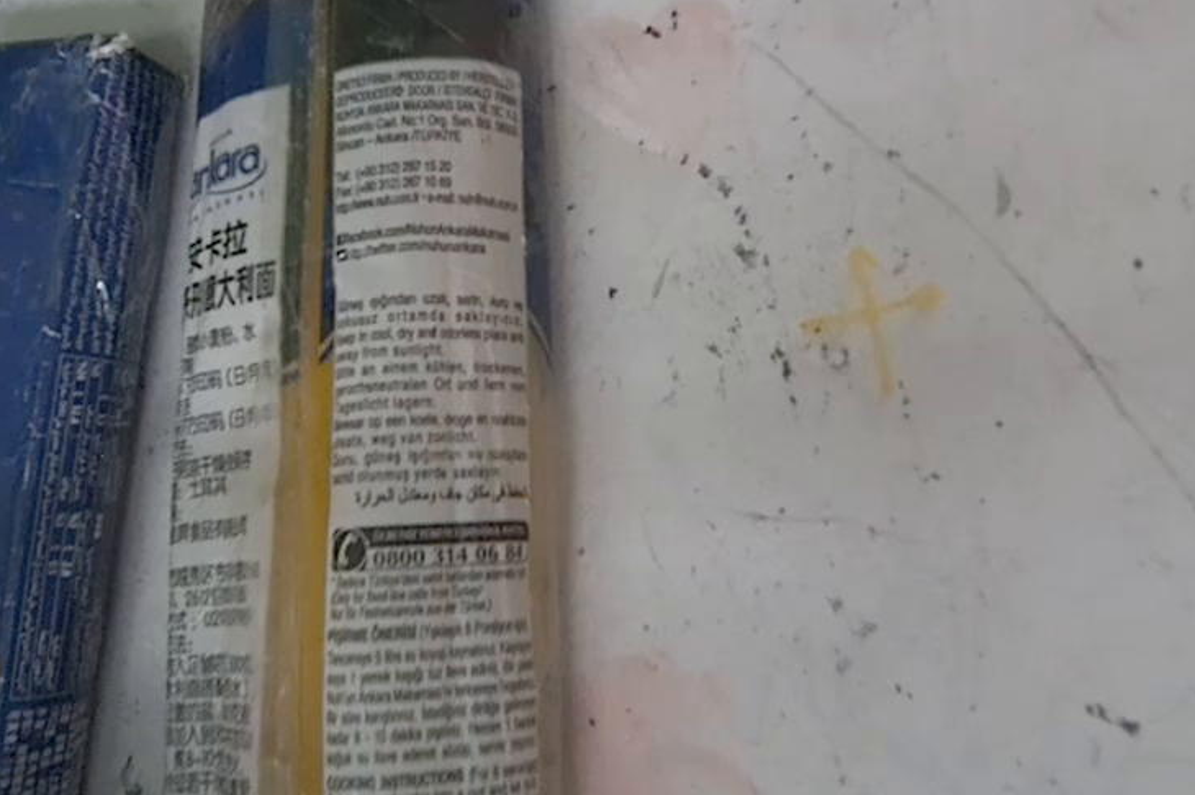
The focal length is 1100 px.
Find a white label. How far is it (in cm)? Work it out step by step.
Position in the image: (434, 625)
Edges: (328, 619), (532, 615)
Apparent span = √((532 - 328)² + (619 - 615)²) = 204 px
Real span ≈ 3.5 cm
Depth = focal length × real span / apparent span = 1100 × 3.5 / 204 = 18.9 cm
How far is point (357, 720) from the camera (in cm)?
18.3
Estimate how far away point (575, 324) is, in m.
0.223
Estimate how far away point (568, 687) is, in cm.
20.9
